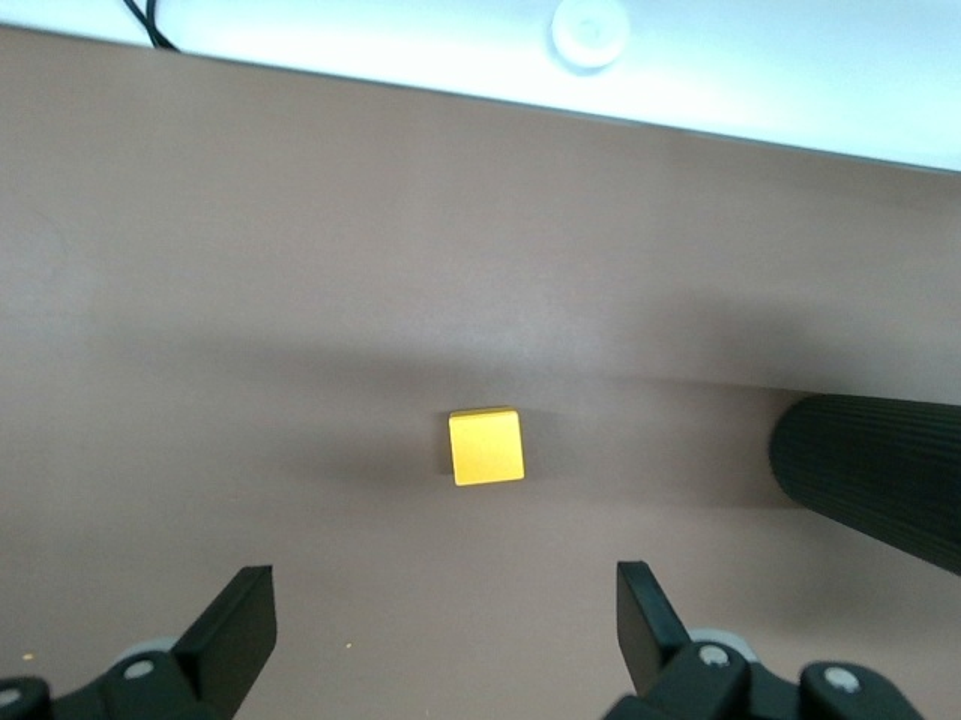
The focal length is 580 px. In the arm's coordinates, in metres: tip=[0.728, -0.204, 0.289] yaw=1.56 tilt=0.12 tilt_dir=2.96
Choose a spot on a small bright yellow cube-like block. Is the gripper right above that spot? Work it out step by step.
Small bright yellow cube-like block: pixel (485, 435)
Spot straight below the gripper: (458, 448)
Error right in the picture ≈ 0.020 m
Error up in the picture ≈ 0.008 m
Picture right, in the arm's axes = (cos(yaw), sin(yaw)) = (cos(1.56), sin(1.56)) = (0.011, 1.000)
Picture up, in the arm's axes = (-sin(yaw), cos(yaw)) = (-1.000, 0.011)
Move = error right · picture right + error up · picture up = 0.020 · (0.011, 1.000) + 0.008 · (-1.000, 0.011) = (-0.008, 0.020) m
New position = tip + move = (0.728, -0.204) + (-0.008, 0.020) = (0.720, -0.184) m
Distance to move = √((-0.008)² + 0.020²) = 0.022 m
Lined up (within 0.02 m)? 0.022 ≥ 0.02, so no
